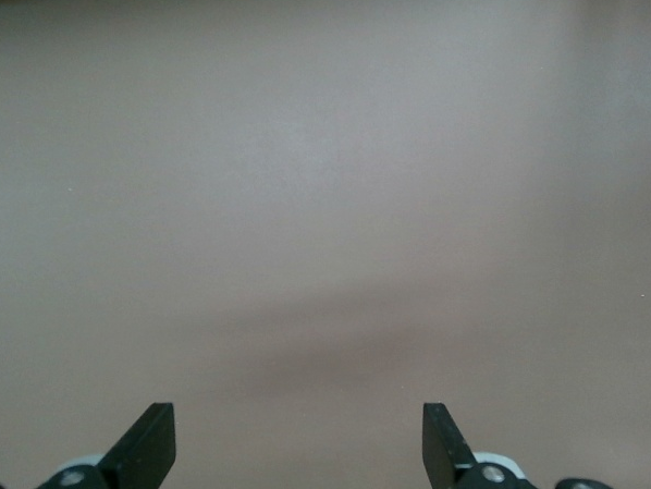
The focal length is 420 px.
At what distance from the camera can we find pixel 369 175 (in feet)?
1.97

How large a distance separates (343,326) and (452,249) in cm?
19.4

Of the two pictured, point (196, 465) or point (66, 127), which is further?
point (196, 465)

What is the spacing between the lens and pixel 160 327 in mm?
618

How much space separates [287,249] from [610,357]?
0.51 meters

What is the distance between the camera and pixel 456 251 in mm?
613

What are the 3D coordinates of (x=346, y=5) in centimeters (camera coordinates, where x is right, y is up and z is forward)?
(2.9, 32.7, 57.9)

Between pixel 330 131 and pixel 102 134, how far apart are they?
32.0cm

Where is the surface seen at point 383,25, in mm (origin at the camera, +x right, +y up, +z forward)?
(80, 302, 582)

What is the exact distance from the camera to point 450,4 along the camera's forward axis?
0.58 metres

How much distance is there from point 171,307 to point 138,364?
0.331 ft

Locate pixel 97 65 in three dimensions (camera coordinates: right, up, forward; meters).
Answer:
(-0.315, 0.247, 0.582)

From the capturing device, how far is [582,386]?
2.080 ft

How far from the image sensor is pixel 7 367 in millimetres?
621

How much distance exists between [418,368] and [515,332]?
15.4cm

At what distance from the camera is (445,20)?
582mm

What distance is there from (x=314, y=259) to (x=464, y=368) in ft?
0.92

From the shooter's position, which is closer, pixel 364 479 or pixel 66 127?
pixel 66 127

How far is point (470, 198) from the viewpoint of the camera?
0.61 metres

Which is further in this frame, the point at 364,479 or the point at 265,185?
the point at 364,479

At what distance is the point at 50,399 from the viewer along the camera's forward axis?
0.63 metres
